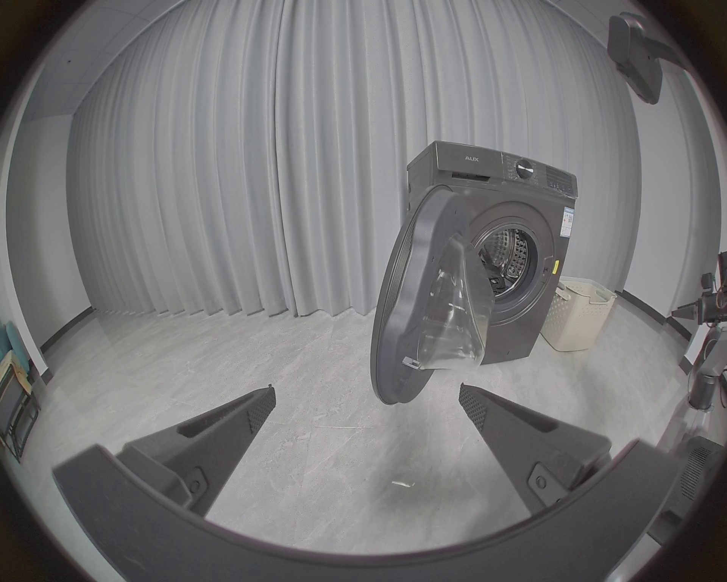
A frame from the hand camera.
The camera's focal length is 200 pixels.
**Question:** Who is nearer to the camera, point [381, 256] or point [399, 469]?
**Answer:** It looks like point [399, 469] is nearer.

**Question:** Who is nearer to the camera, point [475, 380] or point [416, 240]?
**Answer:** Point [416, 240] is closest.

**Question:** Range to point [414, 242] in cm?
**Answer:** It's 24.1 cm away.

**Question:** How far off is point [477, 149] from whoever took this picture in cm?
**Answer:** It's roughly 43.2 cm from the lens.

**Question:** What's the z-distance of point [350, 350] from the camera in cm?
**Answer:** Estimated at 94.3 cm.

